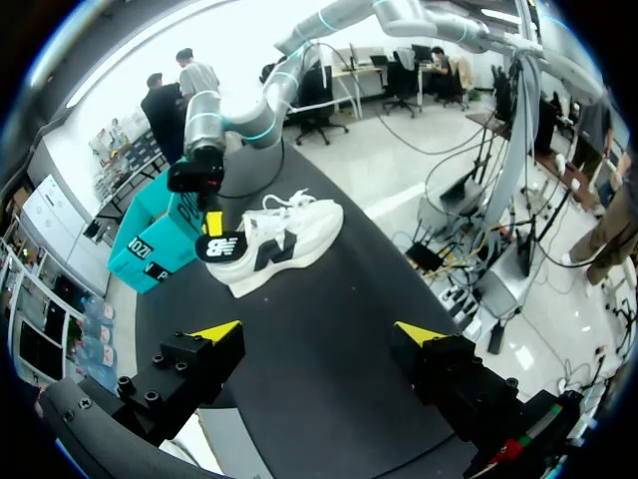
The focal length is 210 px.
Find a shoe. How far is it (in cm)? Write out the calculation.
Position in the image: (289, 237)
Opposite edges: (224, 283), (325, 199)
Apparent size = sqrt((325 - 224)^2 + (283 - 199)^2) = 131 px
Real size: about 25.7 cm
Distance from the camera = focal length * real size / apparent size = 210 * 25.7 / 131 = 41.2 cm
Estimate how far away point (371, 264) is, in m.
0.38
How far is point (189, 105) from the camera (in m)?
0.36
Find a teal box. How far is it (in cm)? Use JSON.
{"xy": [160, 229], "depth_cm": 38.5}
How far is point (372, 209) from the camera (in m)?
1.53
